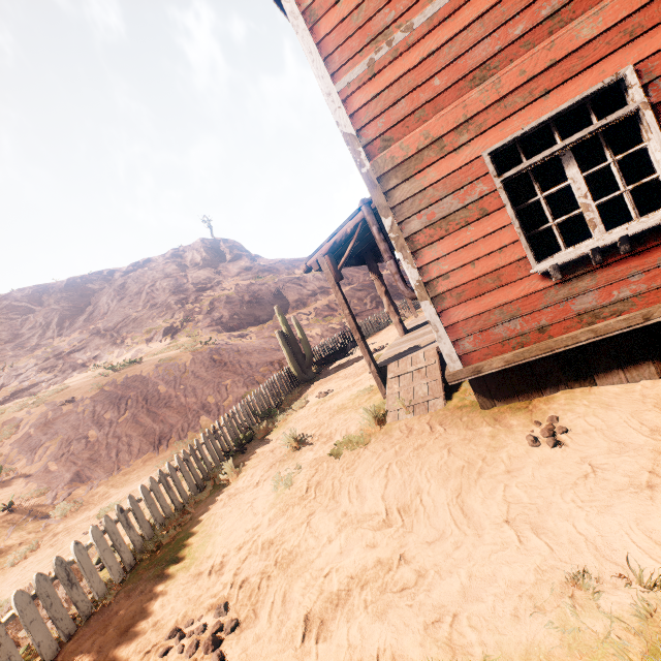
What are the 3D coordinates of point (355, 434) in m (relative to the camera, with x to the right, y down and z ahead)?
(0.45, 1.83, 5.83)

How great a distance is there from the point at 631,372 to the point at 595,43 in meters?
3.47

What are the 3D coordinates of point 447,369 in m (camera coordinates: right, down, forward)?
(1.64, 0.54, 4.64)

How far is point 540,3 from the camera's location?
3.36 metres

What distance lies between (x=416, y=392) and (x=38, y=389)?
2736cm

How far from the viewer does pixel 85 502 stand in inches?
386

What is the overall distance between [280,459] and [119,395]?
40.5 ft

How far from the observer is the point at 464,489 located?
3.52 meters

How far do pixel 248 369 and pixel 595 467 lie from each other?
14.6 meters

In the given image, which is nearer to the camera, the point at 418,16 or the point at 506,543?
the point at 506,543

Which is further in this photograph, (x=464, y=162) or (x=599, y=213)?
(x=599, y=213)

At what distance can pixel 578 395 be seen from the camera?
3934 millimetres

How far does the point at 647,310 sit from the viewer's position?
349 cm

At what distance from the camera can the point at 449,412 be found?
4.98m

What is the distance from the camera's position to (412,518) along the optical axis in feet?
11.5

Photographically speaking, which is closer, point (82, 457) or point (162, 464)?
point (162, 464)

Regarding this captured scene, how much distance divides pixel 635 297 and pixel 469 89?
9.67 feet

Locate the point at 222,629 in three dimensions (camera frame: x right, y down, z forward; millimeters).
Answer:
(-1070, 2965, 3277)

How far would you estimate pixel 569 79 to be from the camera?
11.1ft

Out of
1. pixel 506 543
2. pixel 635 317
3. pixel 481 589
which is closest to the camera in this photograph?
pixel 481 589

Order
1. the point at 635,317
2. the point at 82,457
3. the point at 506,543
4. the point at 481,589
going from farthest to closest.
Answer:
the point at 82,457
the point at 635,317
the point at 506,543
the point at 481,589

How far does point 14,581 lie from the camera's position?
658 centimetres

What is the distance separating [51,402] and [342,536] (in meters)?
18.4
